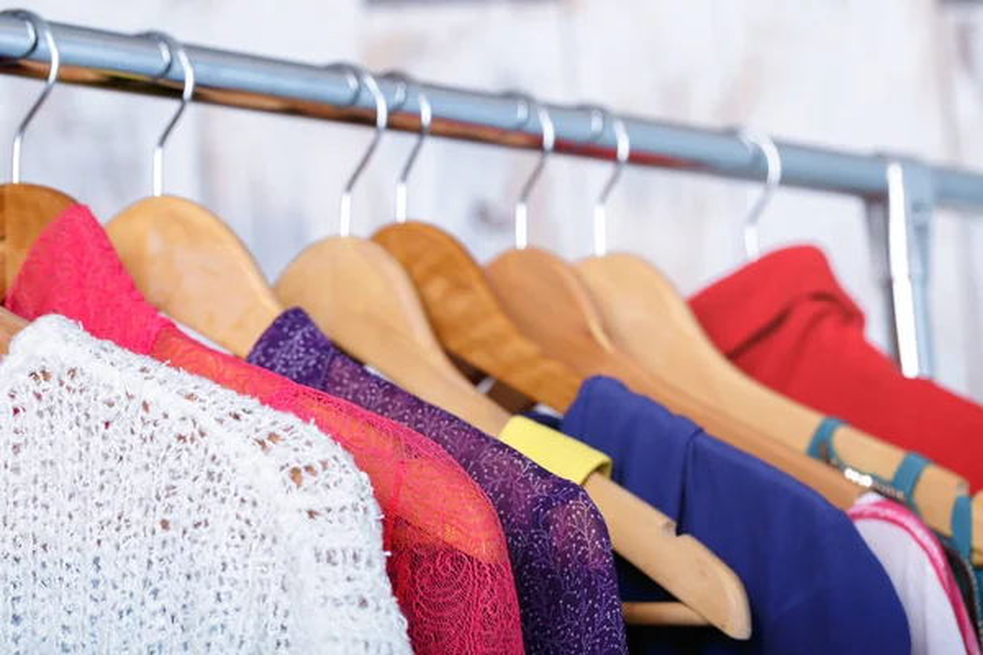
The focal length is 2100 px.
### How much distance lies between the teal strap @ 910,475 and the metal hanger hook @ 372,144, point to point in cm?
31

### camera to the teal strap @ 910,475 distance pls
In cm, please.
101

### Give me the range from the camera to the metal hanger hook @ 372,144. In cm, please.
106

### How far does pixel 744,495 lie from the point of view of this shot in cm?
94

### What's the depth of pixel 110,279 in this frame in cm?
90

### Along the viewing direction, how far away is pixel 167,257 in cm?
98

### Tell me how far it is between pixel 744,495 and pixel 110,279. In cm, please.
30

